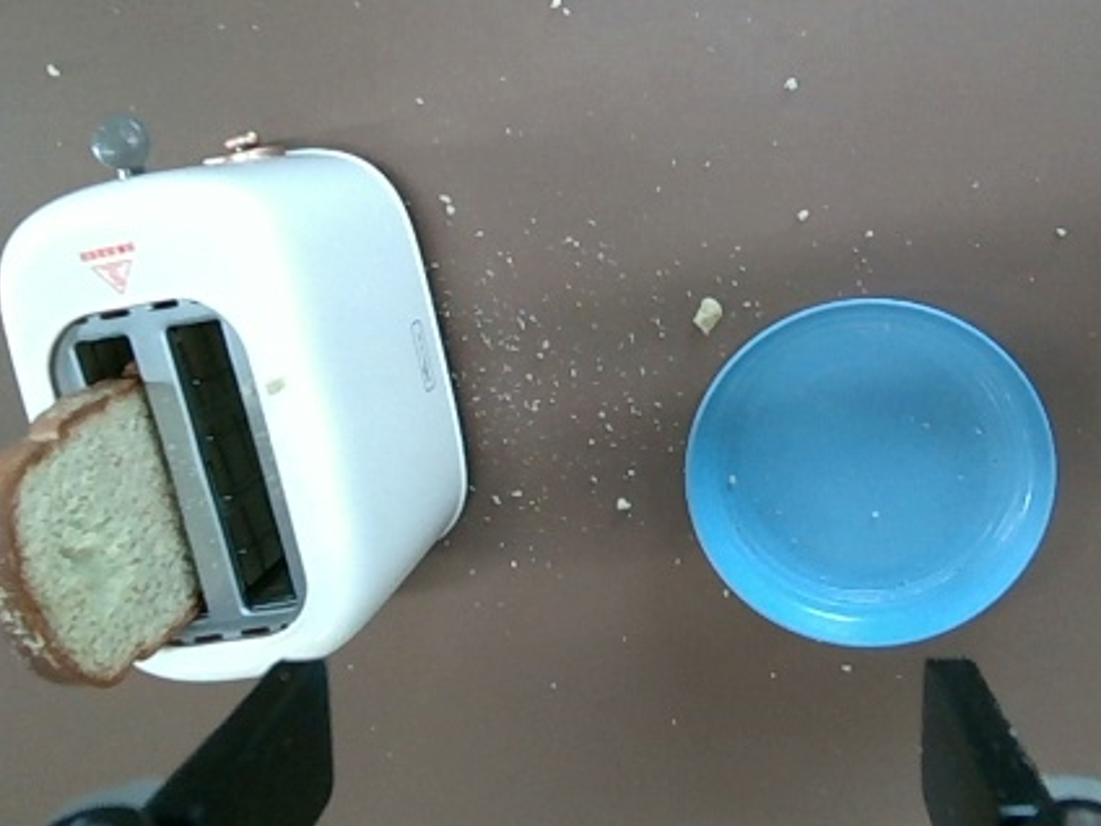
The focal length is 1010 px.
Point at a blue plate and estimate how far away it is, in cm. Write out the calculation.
Position in the image: (873, 445)
Opposite edges: (686, 472), (1055, 472)
Size in the image = 1055 - 686 = 369 px
True size: about 19.8 cm
Distance from the camera = focal length * true size / size in the image = 1010 * 19.8 / 369 = 54.2 cm
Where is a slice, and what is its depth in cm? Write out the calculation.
Position in the image: (76, 528)
Opposite edges: (41, 415), (116, 678)
Size in the image = sqrt((116 - 41)^2 + (678 - 415)^2) = 273 px
True size: about 10.6 cm
Distance from the camera = focal length * true size / size in the image = 1010 * 10.6 / 273 = 39.2 cm
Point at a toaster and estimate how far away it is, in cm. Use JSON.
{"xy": [255, 276], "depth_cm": 40.4}
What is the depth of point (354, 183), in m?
0.505
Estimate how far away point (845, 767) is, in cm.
60.0
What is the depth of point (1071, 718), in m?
0.583
